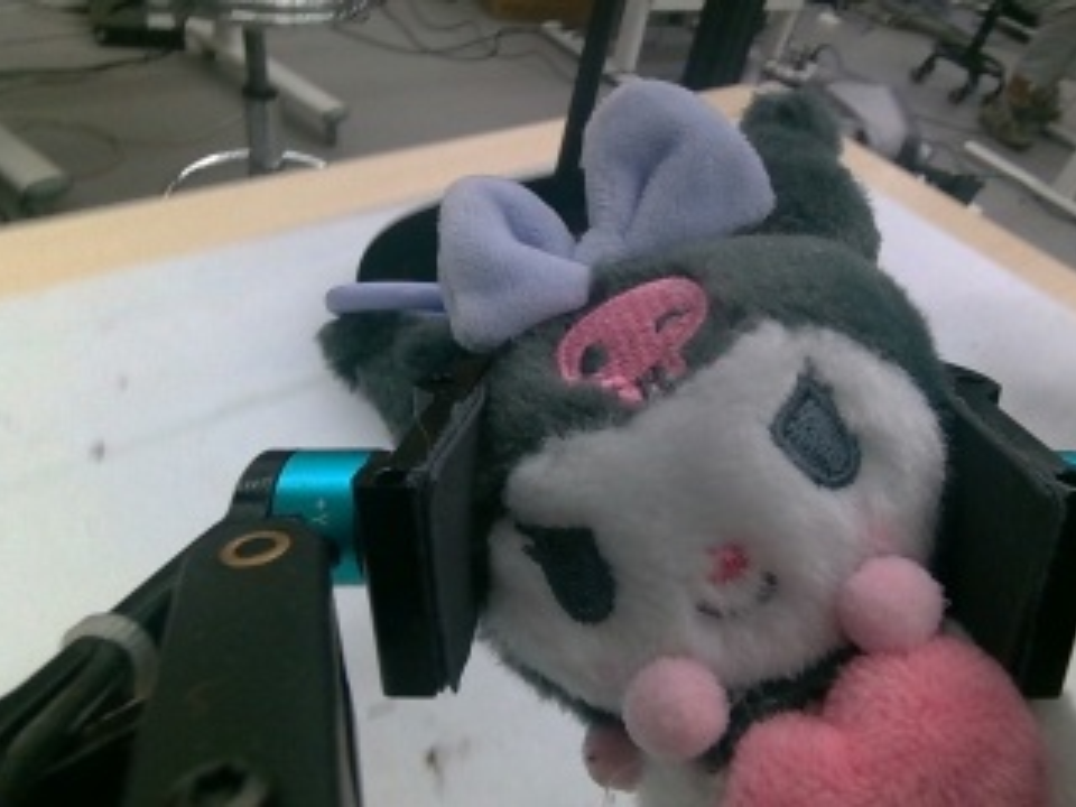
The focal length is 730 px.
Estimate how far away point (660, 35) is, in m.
2.498
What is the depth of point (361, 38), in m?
1.978
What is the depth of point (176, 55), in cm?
168.8
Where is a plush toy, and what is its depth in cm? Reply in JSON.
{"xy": [714, 469], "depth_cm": 8.1}
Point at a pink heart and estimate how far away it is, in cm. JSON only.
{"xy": [923, 734], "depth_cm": 7.0}
